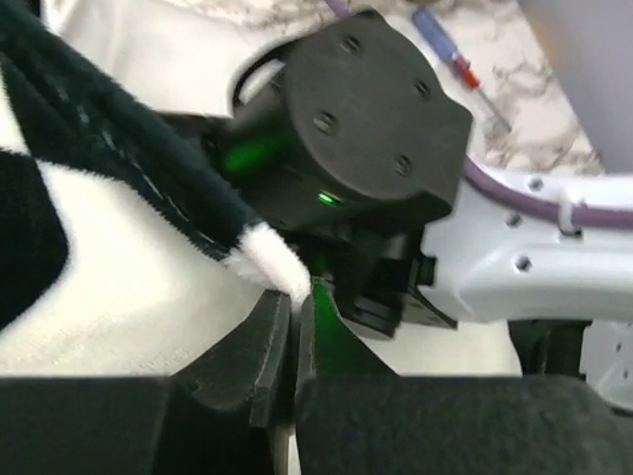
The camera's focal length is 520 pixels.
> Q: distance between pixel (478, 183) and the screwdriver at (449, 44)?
around 16 in
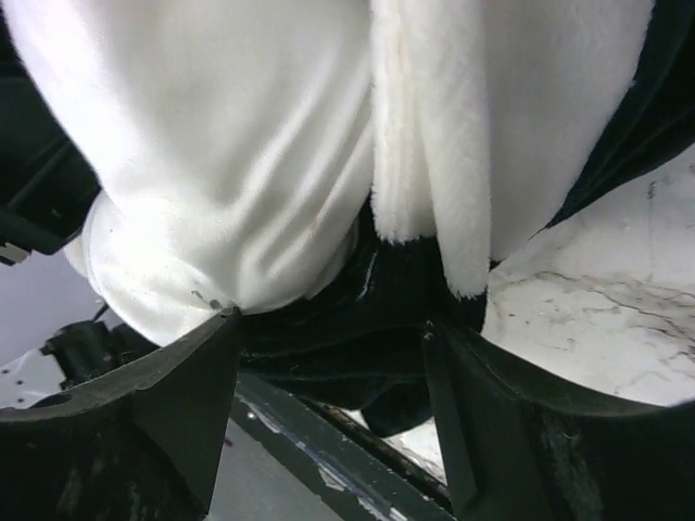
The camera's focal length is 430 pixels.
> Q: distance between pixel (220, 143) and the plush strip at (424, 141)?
around 2 in
